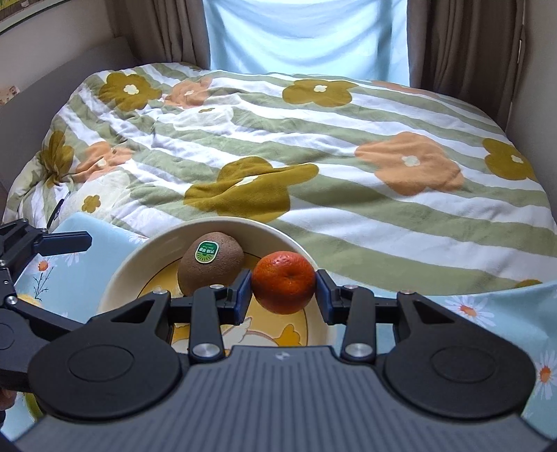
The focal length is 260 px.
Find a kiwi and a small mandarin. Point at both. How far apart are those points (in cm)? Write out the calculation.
Kiwi: at (211, 263), depth: about 19.8 cm
Small mandarin: at (284, 282), depth: about 12.6 cm
Difference in the image plane: about 5.7 cm
Depth difference = 19.8 - 12.6 = 7.2 cm
Straight-line distance = sqrt(difference in the image plane^2 + depth difference^2) = sqrt(5.7^2 + 7.2^2) = 9.2 cm
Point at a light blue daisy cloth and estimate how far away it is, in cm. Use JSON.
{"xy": [487, 313], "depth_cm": 18.2}
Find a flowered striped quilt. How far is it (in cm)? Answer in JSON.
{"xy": [313, 156], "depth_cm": 64.3}
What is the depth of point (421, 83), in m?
1.026
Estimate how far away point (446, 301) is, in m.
0.213
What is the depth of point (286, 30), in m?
1.130
